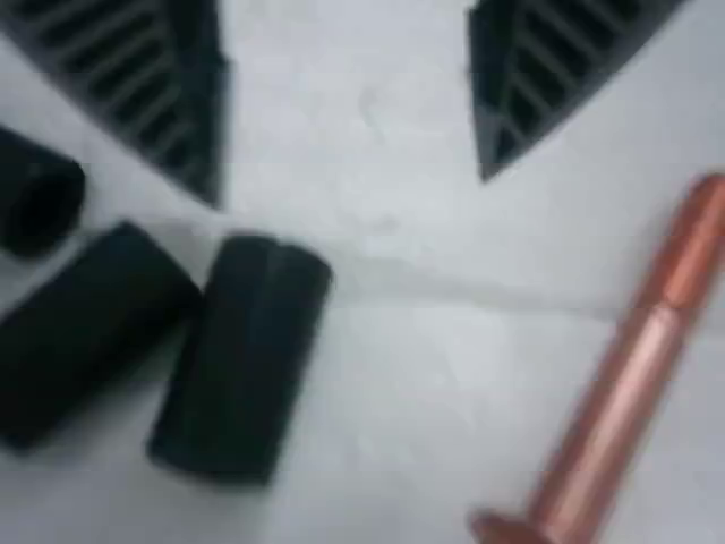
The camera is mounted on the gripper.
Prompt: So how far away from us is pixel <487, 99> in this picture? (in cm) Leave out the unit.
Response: 8.1

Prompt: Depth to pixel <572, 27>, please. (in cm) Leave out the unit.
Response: 6.3

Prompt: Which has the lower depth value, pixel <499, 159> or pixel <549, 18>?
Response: pixel <549, 18>

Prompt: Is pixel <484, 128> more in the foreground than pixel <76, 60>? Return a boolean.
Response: false

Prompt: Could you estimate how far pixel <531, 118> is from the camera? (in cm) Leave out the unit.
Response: 7.6

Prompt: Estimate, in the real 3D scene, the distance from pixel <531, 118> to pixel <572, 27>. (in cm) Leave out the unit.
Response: 1.5

